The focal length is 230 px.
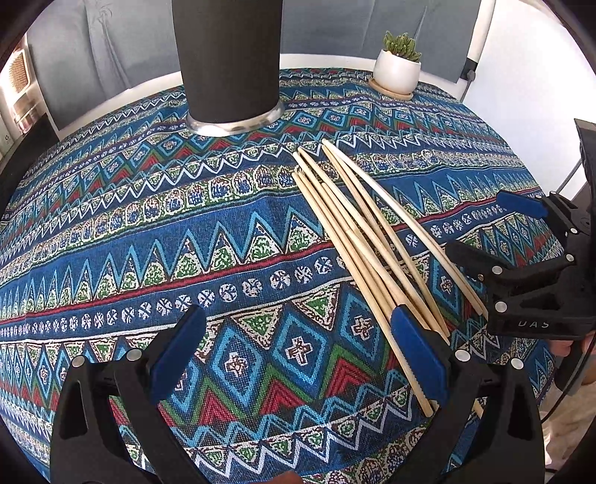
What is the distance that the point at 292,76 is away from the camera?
0.995ft

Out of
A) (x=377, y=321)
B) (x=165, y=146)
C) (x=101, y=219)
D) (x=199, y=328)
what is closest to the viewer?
(x=199, y=328)

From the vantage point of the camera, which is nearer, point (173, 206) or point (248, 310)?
point (248, 310)

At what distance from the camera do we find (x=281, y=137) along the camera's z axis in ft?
0.665

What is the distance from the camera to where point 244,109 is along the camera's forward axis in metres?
0.194

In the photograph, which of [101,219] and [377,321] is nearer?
[377,321]

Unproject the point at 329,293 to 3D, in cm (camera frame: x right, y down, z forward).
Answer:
(1.9, 3.0, 13.1)

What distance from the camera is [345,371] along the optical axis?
0.107 m

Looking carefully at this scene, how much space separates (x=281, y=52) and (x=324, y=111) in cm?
28.9

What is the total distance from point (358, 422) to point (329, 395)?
24 mm

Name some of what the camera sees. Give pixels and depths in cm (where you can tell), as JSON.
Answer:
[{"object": "tall black cylindrical holder", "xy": [229, 63], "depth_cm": 14.8}, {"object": "white panel", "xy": [540, 93]}, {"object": "patterned tablecloth", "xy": [149, 238], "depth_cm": 14.2}]

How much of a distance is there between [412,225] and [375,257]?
44 millimetres

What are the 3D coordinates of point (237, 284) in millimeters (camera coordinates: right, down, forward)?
(-35, 25, 130)

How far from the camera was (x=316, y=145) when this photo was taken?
0.659 feet

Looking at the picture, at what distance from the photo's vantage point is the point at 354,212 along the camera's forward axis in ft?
0.514

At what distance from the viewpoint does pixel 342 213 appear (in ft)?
0.520

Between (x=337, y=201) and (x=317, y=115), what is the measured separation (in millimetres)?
136

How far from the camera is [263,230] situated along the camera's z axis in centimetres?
14.9
